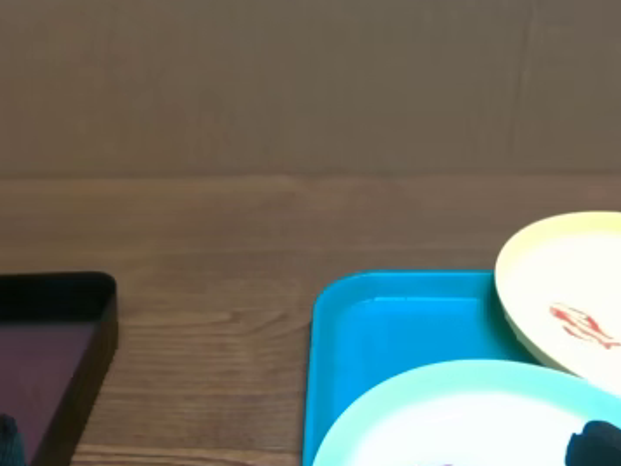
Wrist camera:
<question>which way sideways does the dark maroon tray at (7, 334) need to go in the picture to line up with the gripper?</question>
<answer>right</answer>
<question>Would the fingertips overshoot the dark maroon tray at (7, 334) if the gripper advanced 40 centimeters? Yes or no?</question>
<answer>yes</answer>
